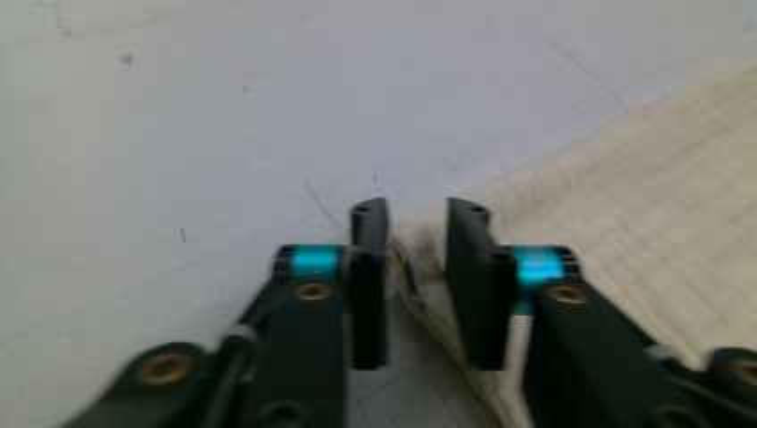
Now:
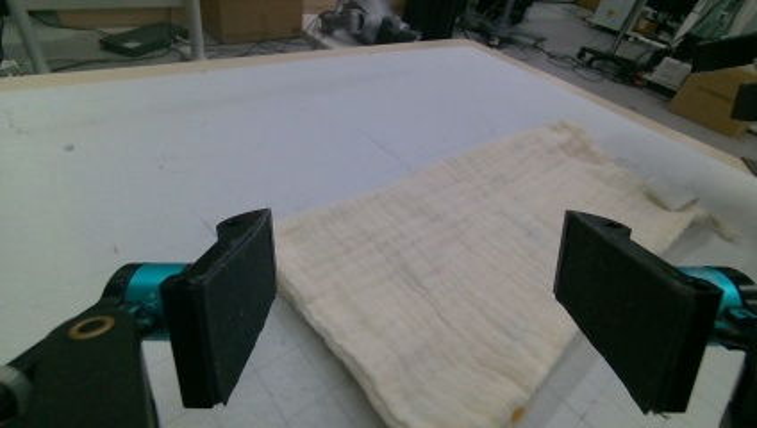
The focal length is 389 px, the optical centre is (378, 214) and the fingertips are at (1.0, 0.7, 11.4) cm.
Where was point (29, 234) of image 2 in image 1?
[72, 201]
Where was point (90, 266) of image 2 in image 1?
[148, 264]
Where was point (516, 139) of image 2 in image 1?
out of view
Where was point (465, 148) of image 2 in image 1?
[706, 63]
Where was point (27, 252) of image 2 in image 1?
[69, 232]
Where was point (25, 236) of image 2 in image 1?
[68, 204]
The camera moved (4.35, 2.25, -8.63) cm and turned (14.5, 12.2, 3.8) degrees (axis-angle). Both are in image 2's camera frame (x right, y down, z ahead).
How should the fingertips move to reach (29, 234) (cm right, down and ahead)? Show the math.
Match in image 1: (72, 201)
Lens distortion: small
Without the rotation = (72, 201) rotated by (-14.5, -12.2, -3.8) degrees = (-104, 340)
Disparity in x = -104 - 29 = -133 px
Pixels from centre = -104 - 378 = -482 px
Depth = (focal length * move right - pixels from centre * move ahead) / disparity = (389 * 4.35 - (-482) * (-8.63)) / (-133) = (1692.15 - 4159.66) / (-133) = -2467.51 / (-133) = 18.6 cm
Right of the camera: about -16.9 cm
Down from the camera: about 1.0 cm
From the fingertips = (right, down, depth) - fingertips = (-16.9, 1.0, 18.6) - (1.0, 0.7, 11.4) = (-17.9, 0.3, 7.2) cm
Would closing now pinch that exact spot? no
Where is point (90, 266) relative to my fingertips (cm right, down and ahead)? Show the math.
Match in image 1: (148, 264)
Lens distortion: small
Without the rotation = (148, 264) rotated by (-14.5, -12.2, -3.8) degrees = (-1, 413)
Disparity in y = 413 - 266 = 147 px
Pixels from centre = 413 - 214 = 199 px
Depth = (focal length * move down - pixels from centre * move ahead) / disparity = (389 * 2.25 - 199 * (-8.63)) / 147 = (875.25 - (-1717.37)) / 147 = 2592.62 / 147 = 17.6 cm
Right of the camera: about -13.2 cm
Down from the camera: about 2.4 cm
From the fingertips = (right, down, depth) - fingertips = (-13.2, 2.4, 17.6) - (1.0, 0.7, 11.4) = (-14.2, 1.7, 6.2) cm
Would closing now pinch that exact spot? no
